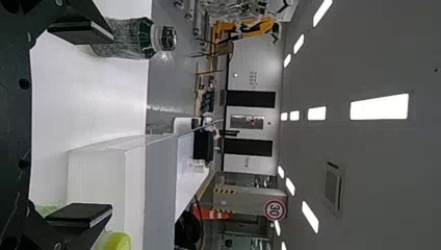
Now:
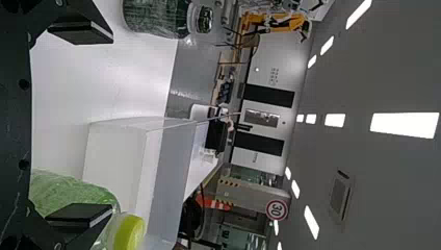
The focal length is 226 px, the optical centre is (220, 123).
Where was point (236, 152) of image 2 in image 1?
[227, 159]
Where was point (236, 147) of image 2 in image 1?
[226, 154]
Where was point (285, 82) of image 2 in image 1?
[265, 84]
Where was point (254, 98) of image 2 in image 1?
[237, 103]
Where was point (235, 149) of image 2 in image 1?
[226, 156]
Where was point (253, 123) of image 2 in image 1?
[239, 128]
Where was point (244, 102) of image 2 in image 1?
[228, 108]
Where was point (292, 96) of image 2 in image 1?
[274, 96]
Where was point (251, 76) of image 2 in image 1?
[231, 82]
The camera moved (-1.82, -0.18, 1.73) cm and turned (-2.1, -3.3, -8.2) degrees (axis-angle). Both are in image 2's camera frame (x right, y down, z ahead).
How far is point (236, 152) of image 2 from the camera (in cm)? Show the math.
In image 1: (227, 159)
Lens distortion: small
With the camera's turn undone = (227, 159) rotated by (2.1, 3.3, 8.2) degrees = (235, 152)
Disparity in x = 235 - 236 = -1 px, too small to triangulate
Depth by eye ≈ 688.4 cm
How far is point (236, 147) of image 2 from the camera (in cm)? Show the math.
In image 1: (226, 154)
Lens distortion: small
With the camera's turn undone = (226, 154) rotated by (2.1, 3.3, 8.2) degrees = (235, 147)
Disparity in x = 235 - 236 = -1 px, too small to triangulate
Depth by eye ≈ 687.1 cm
